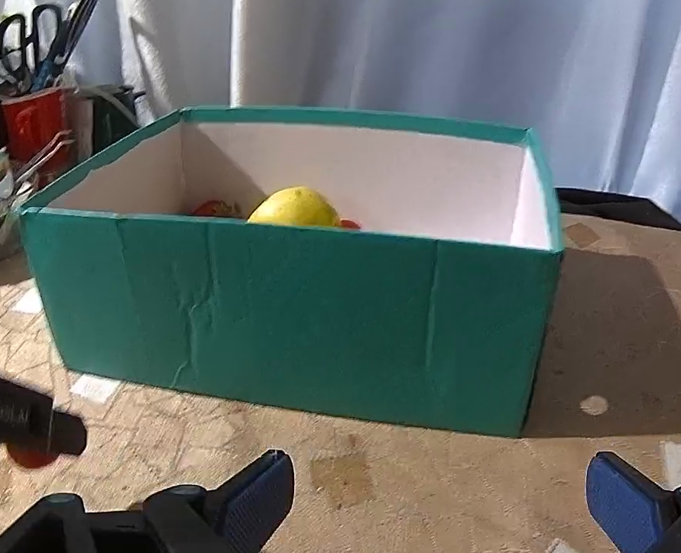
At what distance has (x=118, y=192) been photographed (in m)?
0.384

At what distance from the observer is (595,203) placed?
625 millimetres

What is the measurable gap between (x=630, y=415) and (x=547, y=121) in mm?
412

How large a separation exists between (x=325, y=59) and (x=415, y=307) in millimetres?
435

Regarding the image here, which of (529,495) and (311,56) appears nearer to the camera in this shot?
(529,495)

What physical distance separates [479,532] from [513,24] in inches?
20.19

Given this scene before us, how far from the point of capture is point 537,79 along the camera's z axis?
0.578 m

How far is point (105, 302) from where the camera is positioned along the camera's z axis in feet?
0.958

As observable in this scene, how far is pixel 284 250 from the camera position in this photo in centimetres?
25.1

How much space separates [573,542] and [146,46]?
0.595 meters

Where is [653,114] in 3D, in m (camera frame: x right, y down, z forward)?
(0.348, -0.195, 0.565)

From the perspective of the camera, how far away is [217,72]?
59.1cm

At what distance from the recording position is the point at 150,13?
545 mm

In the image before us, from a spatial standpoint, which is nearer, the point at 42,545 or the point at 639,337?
the point at 42,545

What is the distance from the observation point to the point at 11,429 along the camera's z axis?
0.135 meters

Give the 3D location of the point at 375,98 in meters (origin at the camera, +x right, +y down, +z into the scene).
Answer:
(0.034, -0.197, 0.608)

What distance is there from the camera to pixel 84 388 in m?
0.319

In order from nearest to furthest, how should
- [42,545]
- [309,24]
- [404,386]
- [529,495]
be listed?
1. [42,545]
2. [529,495]
3. [404,386]
4. [309,24]

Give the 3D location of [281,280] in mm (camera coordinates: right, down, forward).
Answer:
(-27, 2, 260)

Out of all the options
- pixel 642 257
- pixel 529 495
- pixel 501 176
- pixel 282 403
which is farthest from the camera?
pixel 642 257

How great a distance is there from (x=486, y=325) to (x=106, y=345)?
8.34 inches

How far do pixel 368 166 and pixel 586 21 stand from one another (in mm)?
317

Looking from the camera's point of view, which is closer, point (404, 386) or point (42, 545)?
point (42, 545)
